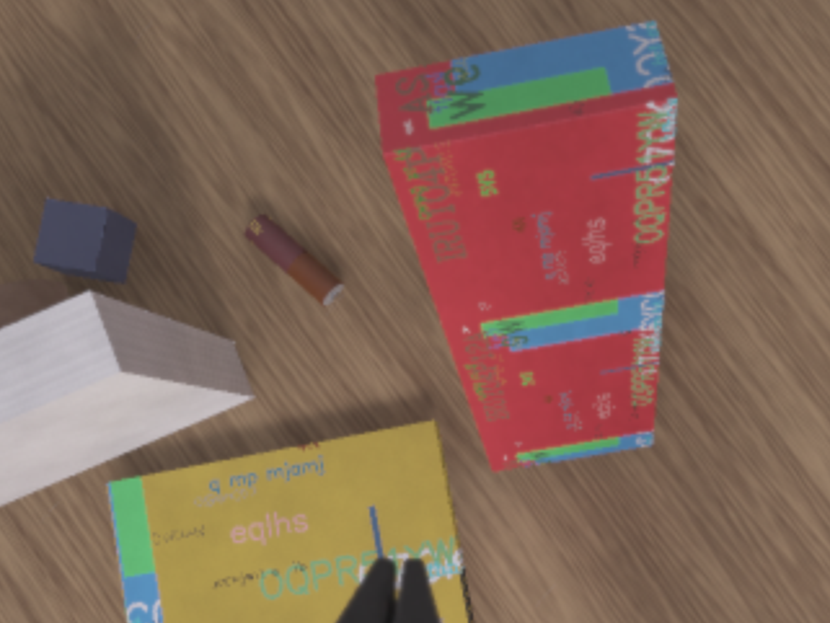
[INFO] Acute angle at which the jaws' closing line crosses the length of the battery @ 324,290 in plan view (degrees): 41 deg
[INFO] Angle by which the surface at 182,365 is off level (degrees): 90 deg
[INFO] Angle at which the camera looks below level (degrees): 78 deg
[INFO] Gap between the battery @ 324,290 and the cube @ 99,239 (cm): 5.6 cm
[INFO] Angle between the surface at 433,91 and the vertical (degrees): 68 deg
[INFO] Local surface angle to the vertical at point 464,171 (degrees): 22 deg
